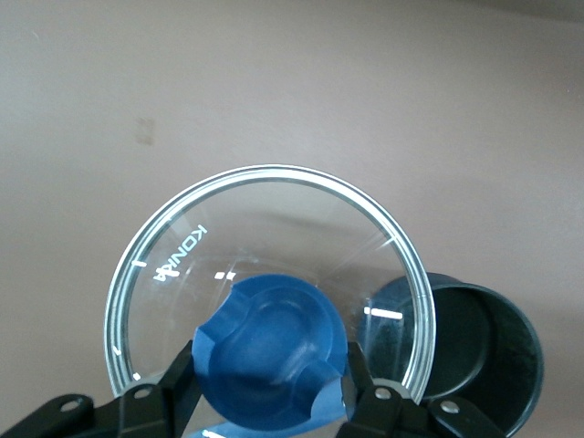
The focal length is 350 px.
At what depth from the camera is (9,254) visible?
0.41 metres

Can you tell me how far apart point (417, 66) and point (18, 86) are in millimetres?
453

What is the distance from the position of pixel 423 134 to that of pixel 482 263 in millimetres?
165

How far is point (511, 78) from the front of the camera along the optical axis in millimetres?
398

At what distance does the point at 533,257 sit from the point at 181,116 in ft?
1.44

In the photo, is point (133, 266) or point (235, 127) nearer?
point (133, 266)

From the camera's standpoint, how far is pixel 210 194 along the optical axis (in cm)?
19.0

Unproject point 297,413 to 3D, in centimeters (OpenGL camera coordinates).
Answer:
(0.1, -7.2, -13.3)

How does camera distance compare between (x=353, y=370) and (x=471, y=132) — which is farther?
(x=471, y=132)

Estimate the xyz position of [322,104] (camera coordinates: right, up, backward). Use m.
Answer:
(0.031, 0.134, -0.400)

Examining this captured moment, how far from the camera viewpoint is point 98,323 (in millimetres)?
415

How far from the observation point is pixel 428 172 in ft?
1.33

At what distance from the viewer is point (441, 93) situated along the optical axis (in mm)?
399

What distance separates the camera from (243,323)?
0.455 ft

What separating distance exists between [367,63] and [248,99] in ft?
0.46

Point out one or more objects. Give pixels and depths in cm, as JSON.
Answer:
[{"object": "blue knob", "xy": [271, 354], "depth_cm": 14.0}]

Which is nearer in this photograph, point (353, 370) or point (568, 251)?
point (353, 370)

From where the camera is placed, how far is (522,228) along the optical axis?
40.8cm
